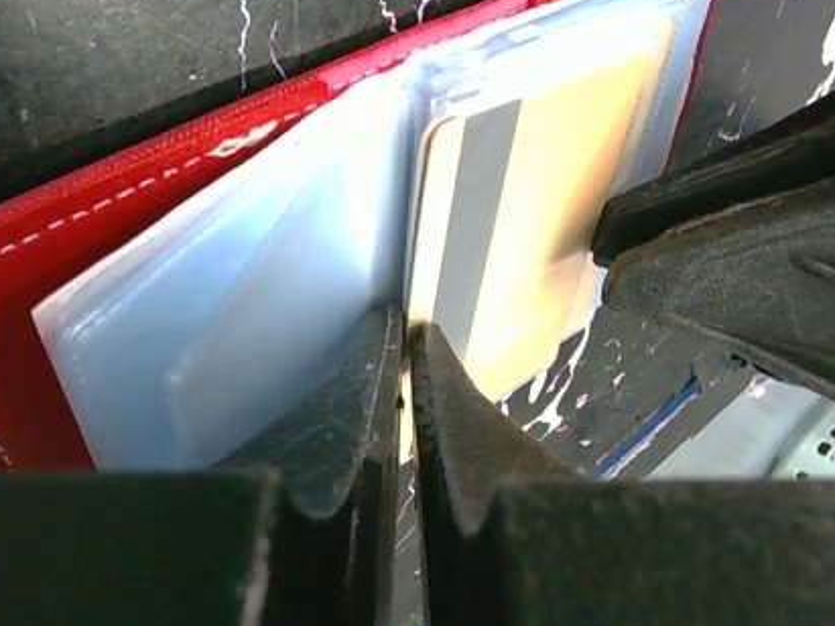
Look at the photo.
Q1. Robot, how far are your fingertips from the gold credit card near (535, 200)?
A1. 0.036 metres.

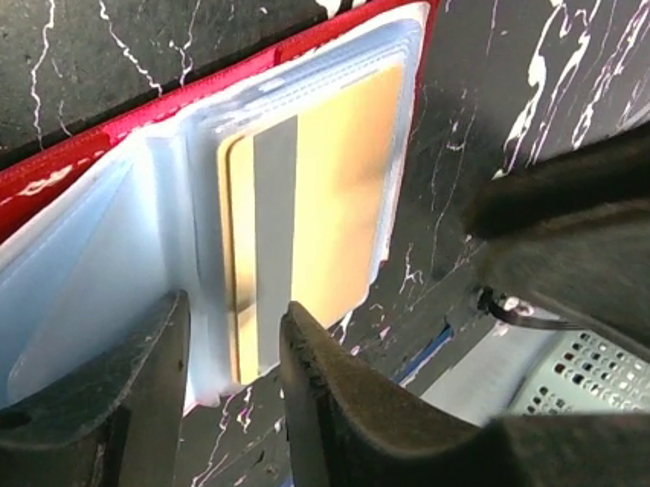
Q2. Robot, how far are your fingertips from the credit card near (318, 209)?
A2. 0.034 metres.

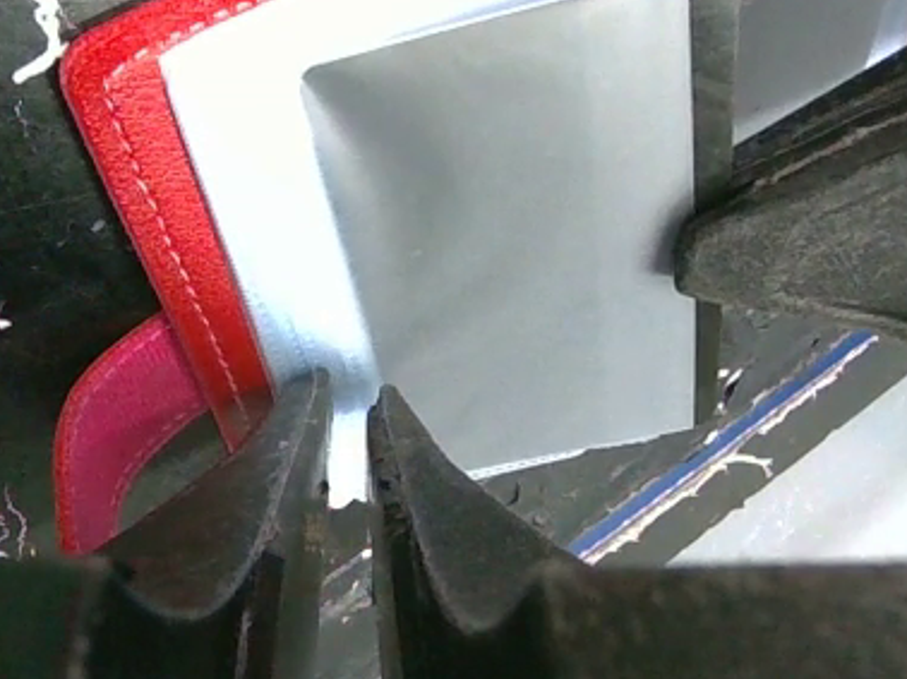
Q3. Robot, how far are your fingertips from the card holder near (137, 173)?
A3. 0.055 metres.

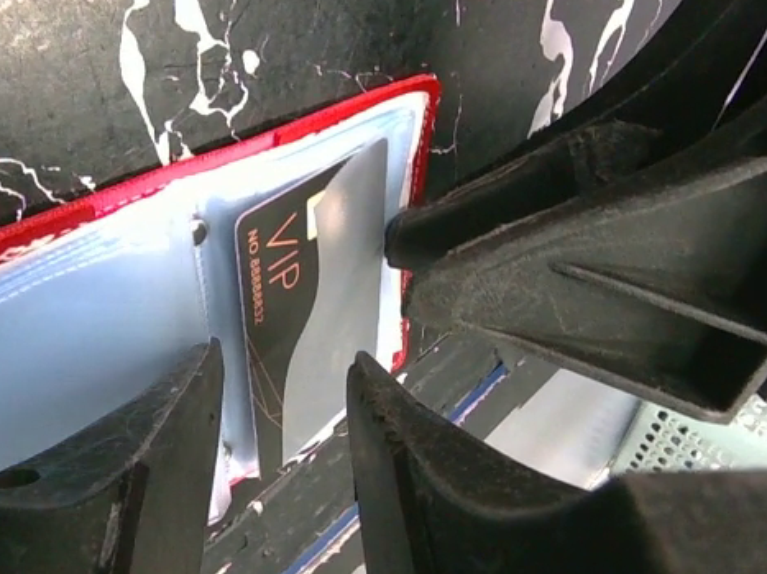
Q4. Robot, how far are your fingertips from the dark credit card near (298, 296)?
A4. 0.022 metres.

